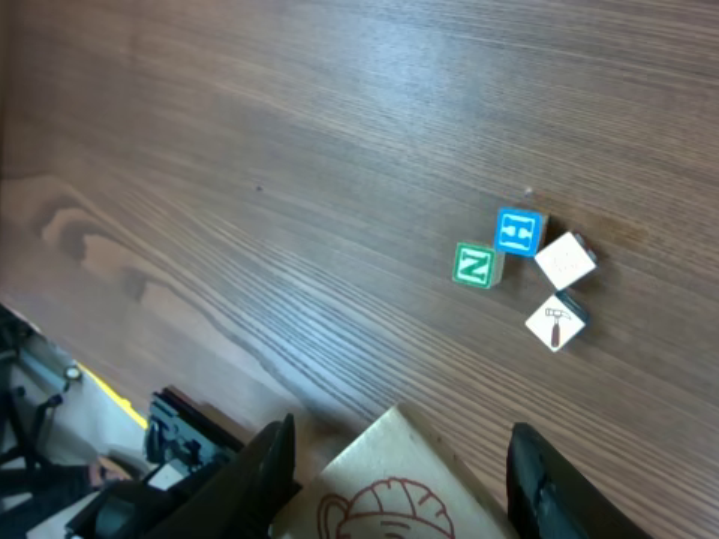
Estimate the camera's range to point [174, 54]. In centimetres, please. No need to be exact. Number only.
53
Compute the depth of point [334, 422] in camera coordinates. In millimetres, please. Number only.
483
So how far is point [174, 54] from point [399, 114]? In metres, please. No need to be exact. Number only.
0.28
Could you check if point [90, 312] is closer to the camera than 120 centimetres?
yes
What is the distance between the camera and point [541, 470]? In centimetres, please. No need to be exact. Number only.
7
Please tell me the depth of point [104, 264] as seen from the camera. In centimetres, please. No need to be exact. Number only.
65
